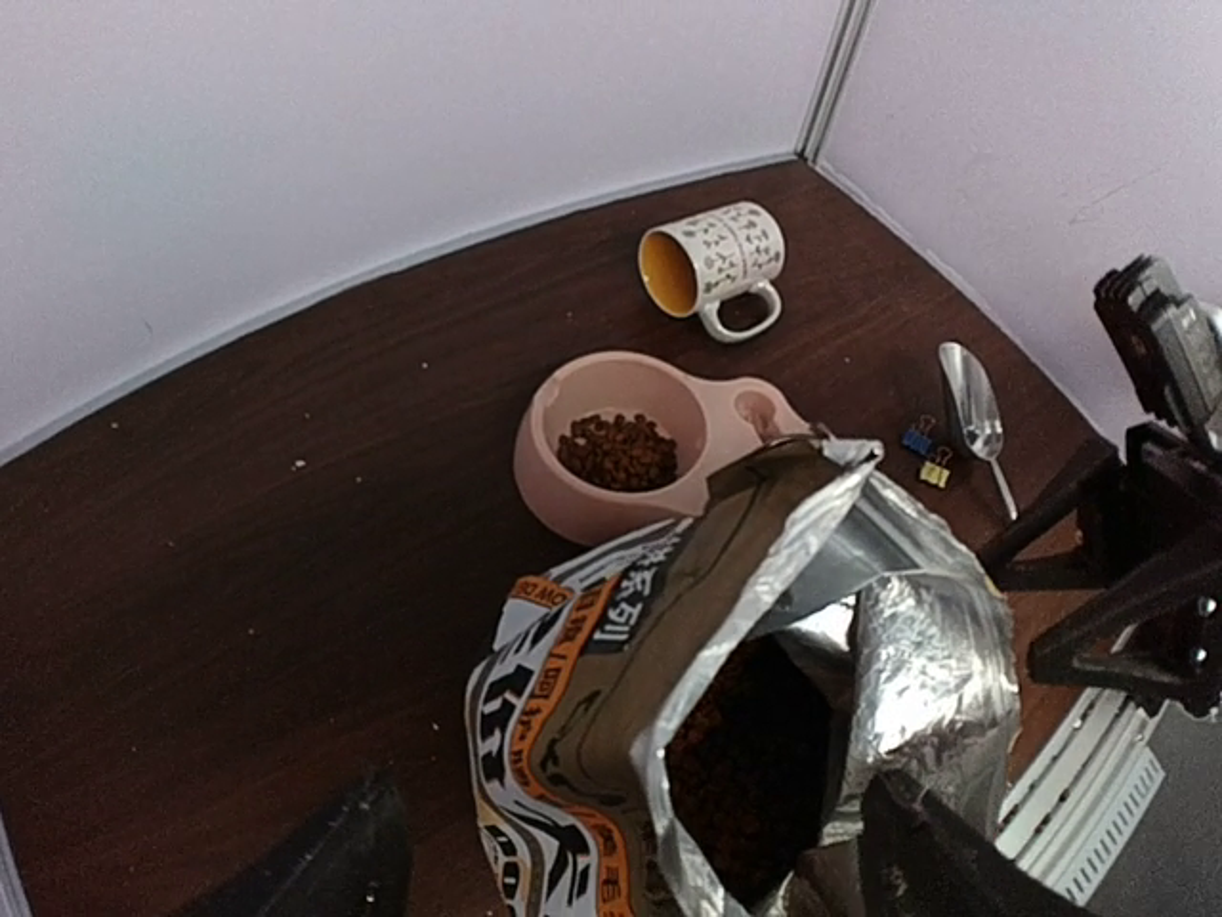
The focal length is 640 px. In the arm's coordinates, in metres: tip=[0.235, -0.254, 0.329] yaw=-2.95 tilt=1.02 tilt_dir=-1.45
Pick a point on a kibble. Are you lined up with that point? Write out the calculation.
Kibble: pixel (621, 453)
Where the gripper would land, going straight down: (568, 849)
Error right in the image: about 0.026 m
Error up in the image: about 0.284 m
Image right, in the arm's axes = (cos(yaw), sin(yaw)) = (cos(-2.95), sin(-2.95)) = (-0.982, -0.190)
Image up, in the arm's axes = (-sin(yaw), cos(yaw)) = (0.190, -0.982)
Move = error right * image right + error up * image up = 0.026 * (-0.982, -0.190) + 0.284 * (0.190, -0.982) = (0.028, -0.284) m
Goal = tip + move = (0.235, -0.254) + (0.028, -0.284) = (0.263, -0.538) m
Length of the move = sqrt(0.028^2 + (-0.284)^2) = 0.285 m
Lined up (within 0.02 m)? 0.285 >= 0.02, so no
